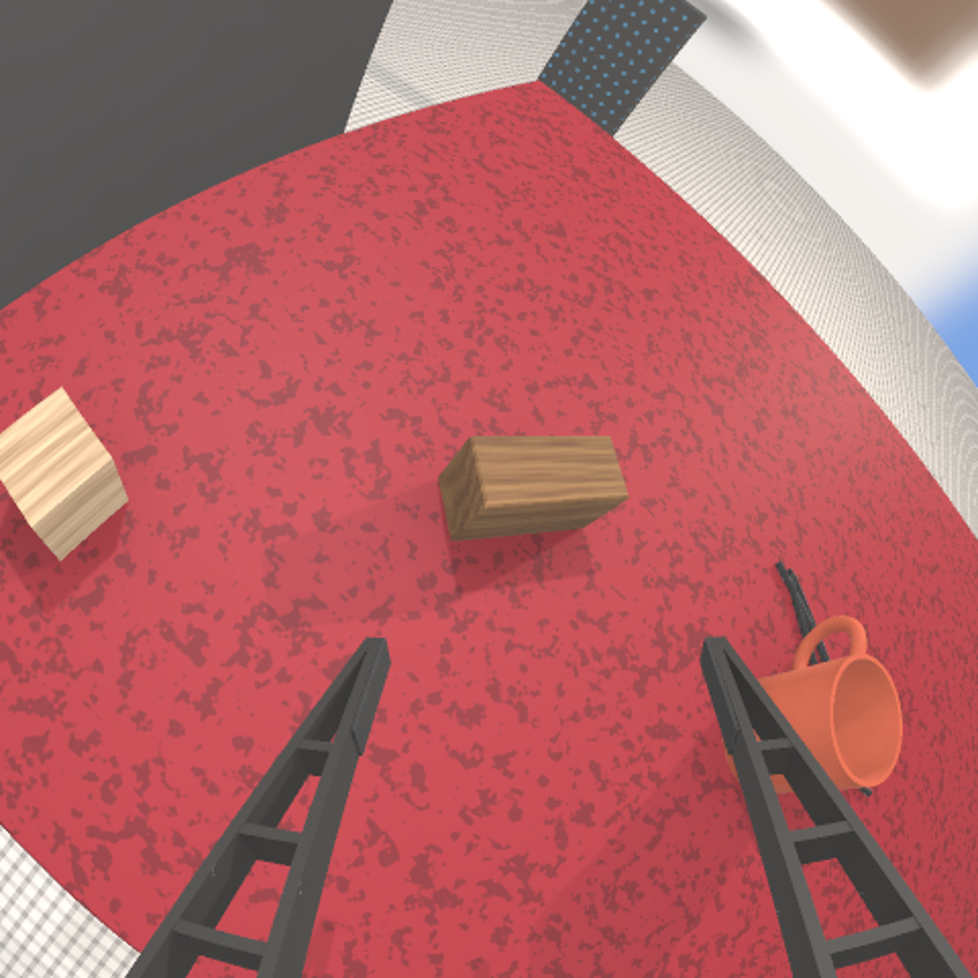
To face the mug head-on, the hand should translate 18.3 cm right and 17.6 cm down.
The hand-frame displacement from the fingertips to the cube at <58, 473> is 18.2 cm left, 1.1 cm up and 6.9 cm forward.
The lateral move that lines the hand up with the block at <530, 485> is 0.7 cm left.
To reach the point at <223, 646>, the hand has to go left.
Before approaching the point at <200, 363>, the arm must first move 17.1 cm left and 2.6 cm up.
